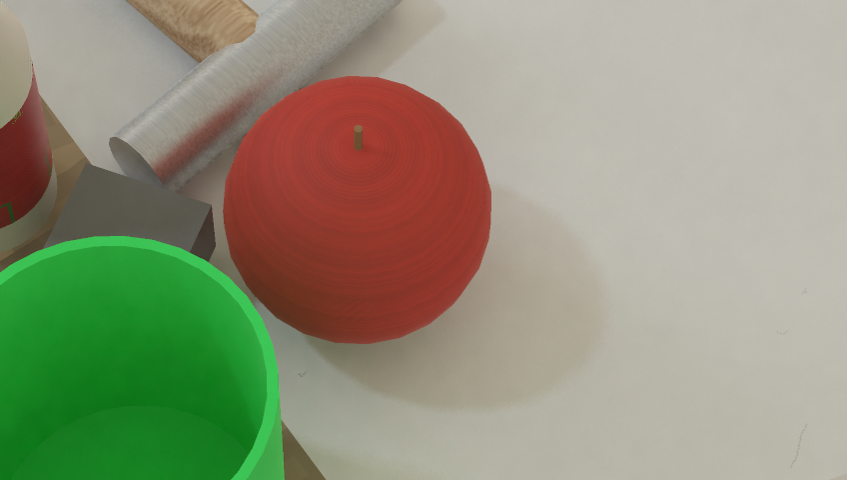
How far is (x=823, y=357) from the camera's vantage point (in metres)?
0.743

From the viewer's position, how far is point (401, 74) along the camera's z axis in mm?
789

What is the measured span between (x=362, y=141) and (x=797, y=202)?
165 mm

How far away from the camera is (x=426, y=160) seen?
691 millimetres

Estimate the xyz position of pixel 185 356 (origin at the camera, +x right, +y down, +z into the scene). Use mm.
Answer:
(-69, 34, 687)

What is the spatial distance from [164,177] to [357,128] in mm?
92

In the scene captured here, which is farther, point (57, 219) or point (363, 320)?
point (57, 219)

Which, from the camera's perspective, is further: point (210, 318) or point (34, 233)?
point (34, 233)

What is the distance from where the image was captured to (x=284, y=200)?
0.686 meters

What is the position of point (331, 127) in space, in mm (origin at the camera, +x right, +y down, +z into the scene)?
(-27, -33, 691)

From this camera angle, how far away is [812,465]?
0.726m

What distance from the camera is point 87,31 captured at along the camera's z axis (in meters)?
0.793

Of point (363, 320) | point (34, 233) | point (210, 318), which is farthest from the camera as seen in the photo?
point (34, 233)

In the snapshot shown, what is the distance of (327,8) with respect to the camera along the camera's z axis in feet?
2.526

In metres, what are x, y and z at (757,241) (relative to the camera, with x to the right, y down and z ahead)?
(0.108, 0.000, 0.763)

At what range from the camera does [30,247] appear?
753mm

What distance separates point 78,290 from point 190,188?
4.68 inches

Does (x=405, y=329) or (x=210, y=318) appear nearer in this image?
(x=210, y=318)

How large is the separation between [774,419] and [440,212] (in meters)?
0.129

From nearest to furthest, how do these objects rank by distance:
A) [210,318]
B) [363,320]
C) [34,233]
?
[210,318] < [363,320] < [34,233]

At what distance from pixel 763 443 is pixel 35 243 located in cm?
23.8

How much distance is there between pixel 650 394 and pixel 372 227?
0.114 meters

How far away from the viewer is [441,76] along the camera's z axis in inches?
31.06
